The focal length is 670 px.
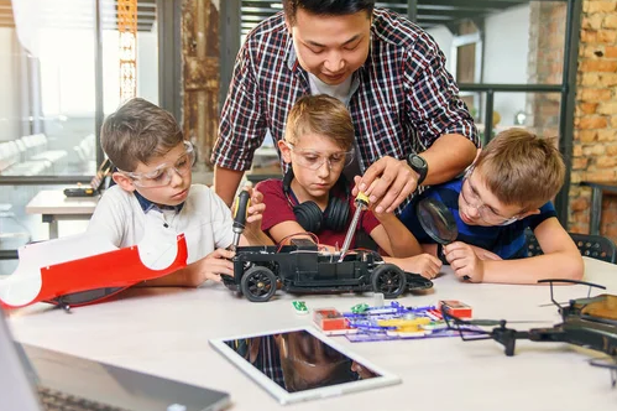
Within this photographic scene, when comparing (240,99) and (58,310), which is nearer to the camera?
(58,310)

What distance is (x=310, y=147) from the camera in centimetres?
179

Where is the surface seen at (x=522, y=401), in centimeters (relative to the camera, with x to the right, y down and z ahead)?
(27, 24, 84)

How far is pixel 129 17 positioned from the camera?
3.79m

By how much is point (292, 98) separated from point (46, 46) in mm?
2383

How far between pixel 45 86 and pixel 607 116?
333 centimetres

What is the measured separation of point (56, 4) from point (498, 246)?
3028 mm

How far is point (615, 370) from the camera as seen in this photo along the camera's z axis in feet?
2.93

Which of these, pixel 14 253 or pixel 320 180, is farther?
pixel 14 253

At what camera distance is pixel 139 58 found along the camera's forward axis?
384cm

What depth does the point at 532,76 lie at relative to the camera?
161 inches

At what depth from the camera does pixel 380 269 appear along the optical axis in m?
1.31

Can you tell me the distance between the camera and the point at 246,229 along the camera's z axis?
173 cm

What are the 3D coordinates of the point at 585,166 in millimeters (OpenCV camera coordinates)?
(1669, -235, 4046)

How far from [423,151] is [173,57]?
230 cm

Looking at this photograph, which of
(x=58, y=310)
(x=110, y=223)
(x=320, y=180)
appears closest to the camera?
(x=58, y=310)

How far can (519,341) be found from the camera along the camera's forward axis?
104 cm

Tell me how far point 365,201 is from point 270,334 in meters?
0.47

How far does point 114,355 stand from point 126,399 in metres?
0.24

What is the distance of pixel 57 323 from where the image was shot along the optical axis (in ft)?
3.70

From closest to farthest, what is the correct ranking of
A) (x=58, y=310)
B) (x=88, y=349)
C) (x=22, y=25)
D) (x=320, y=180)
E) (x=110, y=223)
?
(x=88, y=349) < (x=58, y=310) < (x=110, y=223) < (x=320, y=180) < (x=22, y=25)

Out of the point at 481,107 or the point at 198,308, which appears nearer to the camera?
the point at 198,308

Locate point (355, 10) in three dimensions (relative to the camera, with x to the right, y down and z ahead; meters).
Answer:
(0.11, -0.44, 1.52)
